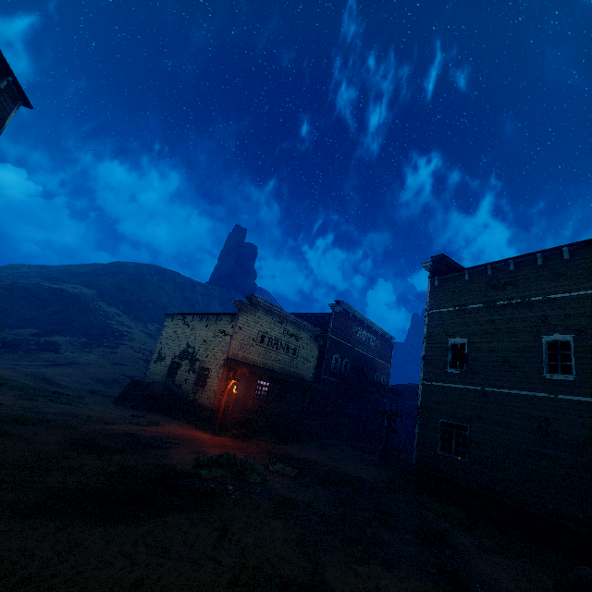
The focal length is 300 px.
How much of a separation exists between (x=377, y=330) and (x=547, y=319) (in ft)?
83.9

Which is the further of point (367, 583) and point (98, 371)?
point (98, 371)

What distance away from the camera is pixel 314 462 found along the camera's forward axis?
48.9ft

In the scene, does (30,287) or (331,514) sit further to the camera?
(30,287)

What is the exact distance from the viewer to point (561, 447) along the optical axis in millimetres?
10523

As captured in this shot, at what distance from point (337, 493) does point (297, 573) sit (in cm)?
603

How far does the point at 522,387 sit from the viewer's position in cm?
1209

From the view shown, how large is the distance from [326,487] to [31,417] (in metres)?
11.4

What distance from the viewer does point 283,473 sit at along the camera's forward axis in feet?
38.3

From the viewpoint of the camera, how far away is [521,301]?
1319 centimetres

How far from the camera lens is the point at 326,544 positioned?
6.68 m

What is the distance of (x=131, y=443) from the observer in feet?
36.3

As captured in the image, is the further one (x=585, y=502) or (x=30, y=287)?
(x=30, y=287)

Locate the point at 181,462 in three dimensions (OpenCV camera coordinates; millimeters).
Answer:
(-3917, 5693, 10148)

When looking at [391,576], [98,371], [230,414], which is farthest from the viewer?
[98,371]

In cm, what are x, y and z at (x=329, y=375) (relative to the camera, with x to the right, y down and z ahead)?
(332, 778, 2911)

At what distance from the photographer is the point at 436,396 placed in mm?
15047

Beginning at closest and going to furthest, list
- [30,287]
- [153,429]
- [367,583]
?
[367,583] → [153,429] → [30,287]

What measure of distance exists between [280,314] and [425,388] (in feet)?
38.7

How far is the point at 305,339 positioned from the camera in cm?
2622

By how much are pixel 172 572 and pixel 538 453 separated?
12.7m

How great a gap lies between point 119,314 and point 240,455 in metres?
45.3

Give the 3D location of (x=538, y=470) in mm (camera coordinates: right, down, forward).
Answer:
(8863, 6365, 10805)
